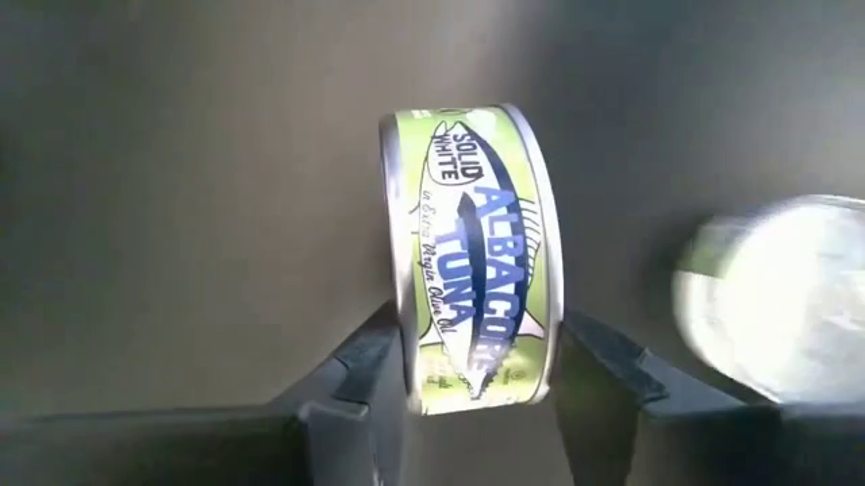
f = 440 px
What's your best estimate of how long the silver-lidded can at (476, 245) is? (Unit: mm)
68 mm
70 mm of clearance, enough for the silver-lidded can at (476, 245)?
yes
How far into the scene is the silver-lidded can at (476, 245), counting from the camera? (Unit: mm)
89 mm
